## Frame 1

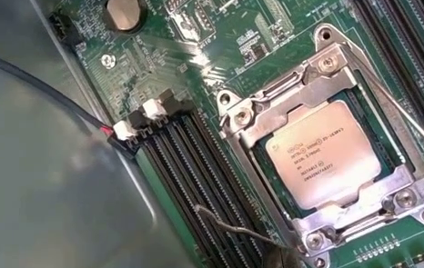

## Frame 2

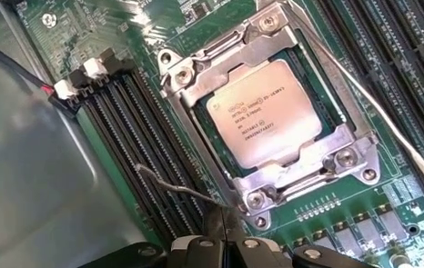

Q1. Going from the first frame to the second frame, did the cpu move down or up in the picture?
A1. up

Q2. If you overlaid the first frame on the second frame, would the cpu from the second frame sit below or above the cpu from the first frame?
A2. above

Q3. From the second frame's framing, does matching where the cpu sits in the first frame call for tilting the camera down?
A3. no

